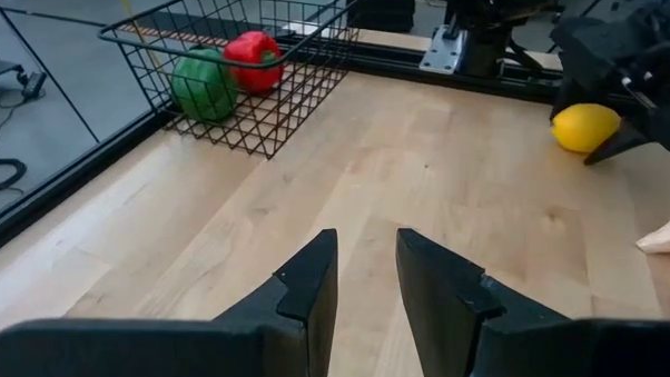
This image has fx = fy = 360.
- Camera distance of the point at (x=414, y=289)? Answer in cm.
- 9.2 cm
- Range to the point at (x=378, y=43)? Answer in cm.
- 63.3 cm
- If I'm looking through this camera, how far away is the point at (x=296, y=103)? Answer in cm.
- 50.0 cm
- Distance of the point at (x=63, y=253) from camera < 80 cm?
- Yes
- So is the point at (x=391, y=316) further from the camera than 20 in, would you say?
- No
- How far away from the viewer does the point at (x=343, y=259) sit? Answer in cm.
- 31.0 cm
